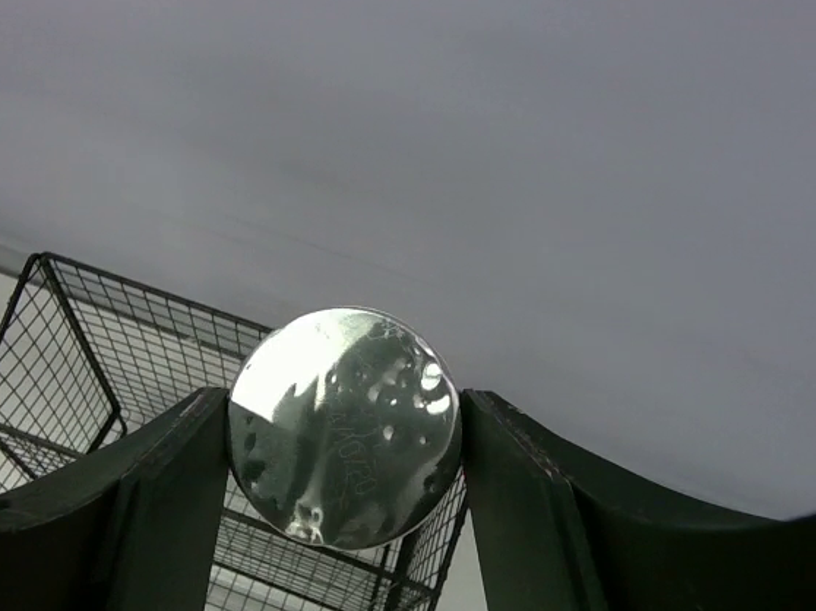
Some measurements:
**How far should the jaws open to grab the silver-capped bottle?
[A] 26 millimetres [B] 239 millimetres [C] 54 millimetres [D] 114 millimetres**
C

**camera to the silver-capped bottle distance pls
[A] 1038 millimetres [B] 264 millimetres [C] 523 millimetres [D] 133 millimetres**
D

